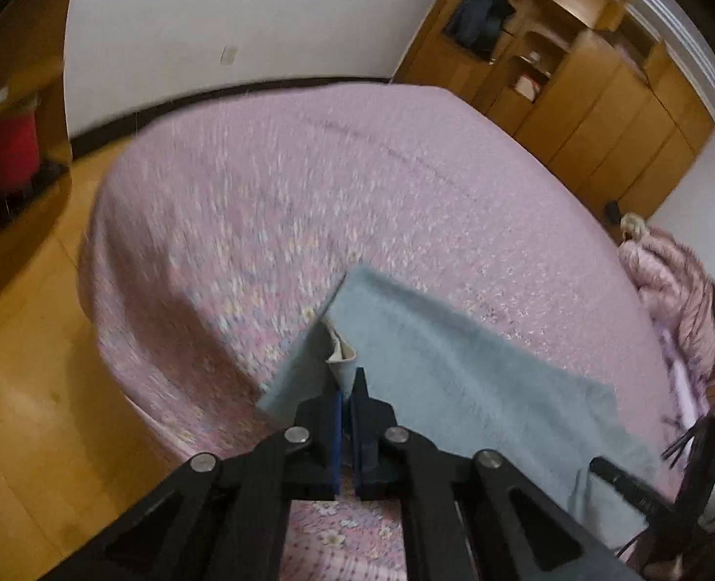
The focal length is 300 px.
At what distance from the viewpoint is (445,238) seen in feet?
0.88

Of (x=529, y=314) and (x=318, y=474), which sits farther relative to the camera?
(x=529, y=314)

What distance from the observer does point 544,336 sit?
0.26 m

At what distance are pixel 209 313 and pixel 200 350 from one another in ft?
0.06

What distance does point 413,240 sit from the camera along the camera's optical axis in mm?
243

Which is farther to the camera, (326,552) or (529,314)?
(529,314)

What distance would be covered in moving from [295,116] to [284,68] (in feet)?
4.96

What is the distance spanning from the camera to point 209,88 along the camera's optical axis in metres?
1.04

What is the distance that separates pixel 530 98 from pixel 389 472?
289.9cm

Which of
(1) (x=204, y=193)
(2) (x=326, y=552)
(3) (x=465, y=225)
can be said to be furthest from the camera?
(3) (x=465, y=225)

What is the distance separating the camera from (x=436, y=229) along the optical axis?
26.9 centimetres

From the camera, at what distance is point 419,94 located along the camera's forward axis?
0.72 metres

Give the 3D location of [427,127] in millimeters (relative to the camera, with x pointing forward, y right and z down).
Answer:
(492, 134, -302)

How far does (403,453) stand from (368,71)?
9.053 feet

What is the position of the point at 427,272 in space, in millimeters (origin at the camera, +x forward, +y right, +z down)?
(225, 53, -13)

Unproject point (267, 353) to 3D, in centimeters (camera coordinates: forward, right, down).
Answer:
(14.0, -4.4, 3.1)

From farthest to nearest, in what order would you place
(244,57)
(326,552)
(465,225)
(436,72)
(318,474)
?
(436,72), (244,57), (465,225), (326,552), (318,474)

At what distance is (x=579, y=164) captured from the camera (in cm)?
189.1

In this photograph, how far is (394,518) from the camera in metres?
0.12

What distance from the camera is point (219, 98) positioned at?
113.1 cm

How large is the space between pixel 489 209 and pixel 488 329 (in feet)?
0.70

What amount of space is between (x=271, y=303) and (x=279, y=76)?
5.763 ft
